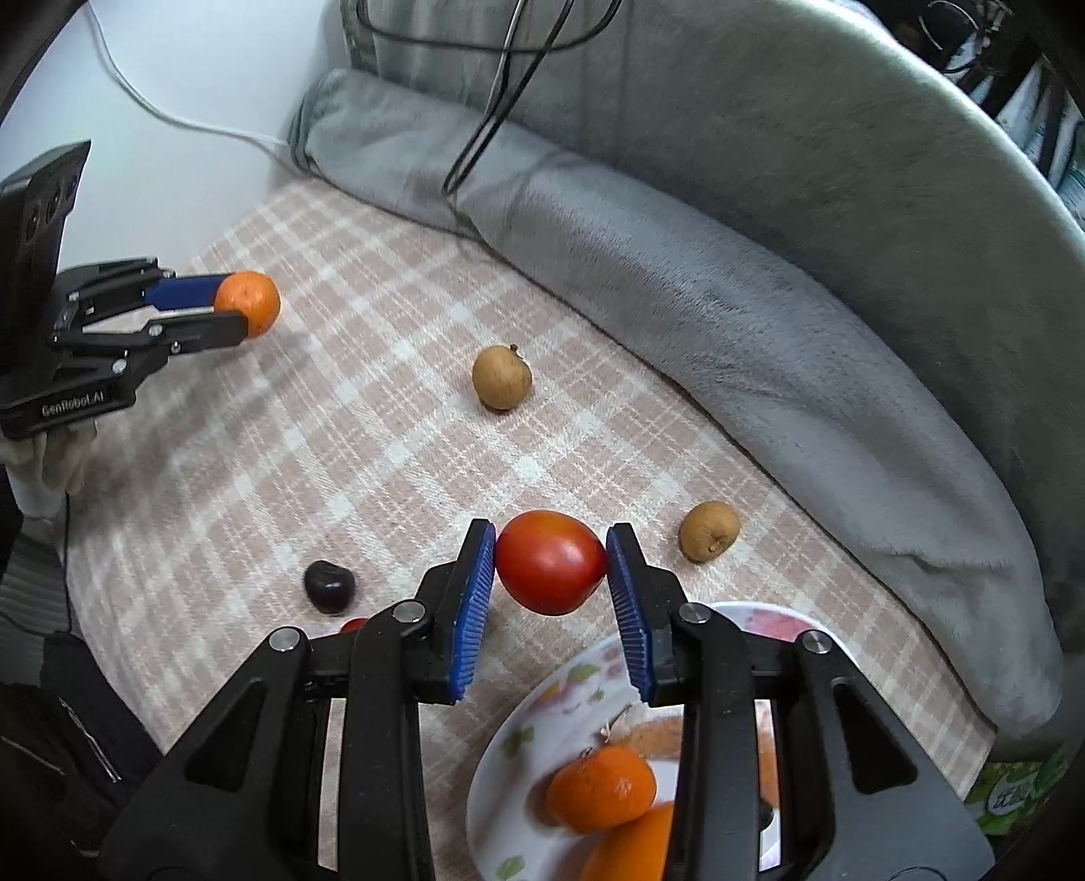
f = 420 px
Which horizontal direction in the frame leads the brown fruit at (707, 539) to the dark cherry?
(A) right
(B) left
B
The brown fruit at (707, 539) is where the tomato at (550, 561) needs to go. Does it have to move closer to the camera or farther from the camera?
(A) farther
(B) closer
A
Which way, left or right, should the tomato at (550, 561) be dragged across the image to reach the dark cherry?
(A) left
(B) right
A
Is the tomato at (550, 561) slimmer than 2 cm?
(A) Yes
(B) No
B
